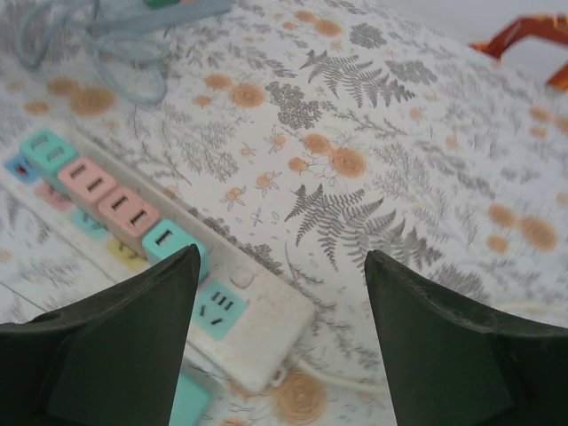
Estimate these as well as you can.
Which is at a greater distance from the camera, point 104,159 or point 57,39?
point 57,39
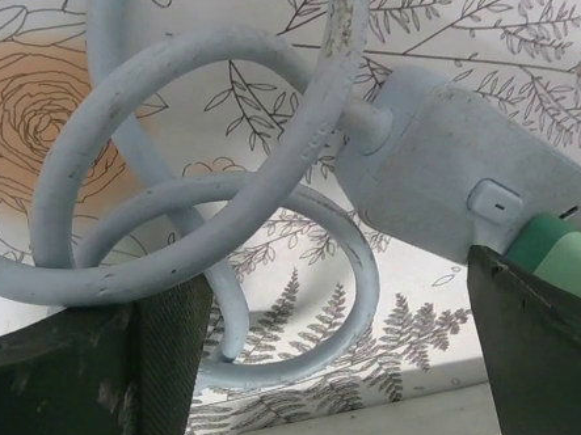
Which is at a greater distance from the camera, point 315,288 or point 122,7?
point 315,288
